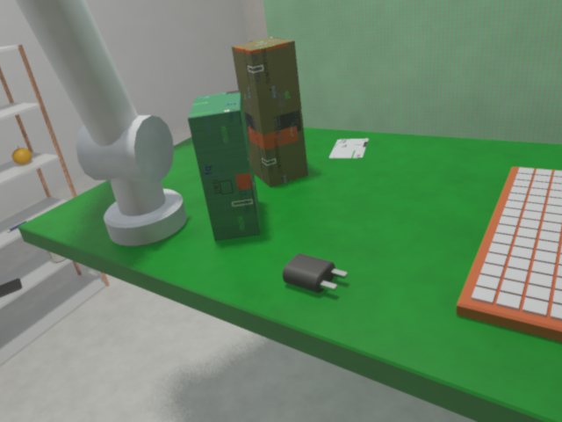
Seen from the camera, of the box at pixel (272, 108) and point (226, 199) the further one is the box at pixel (272, 108).
From where the picture was taken, the plug at pixel (312, 273) is about 45.1 centimetres away.
Seen from the camera, the keyboard at pixel (551, 259) lies at a depth of 43.8 centimetres.
In the comparison between the card at pixel (349, 149) and point (541, 195), the closer to the camera is point (541, 195).
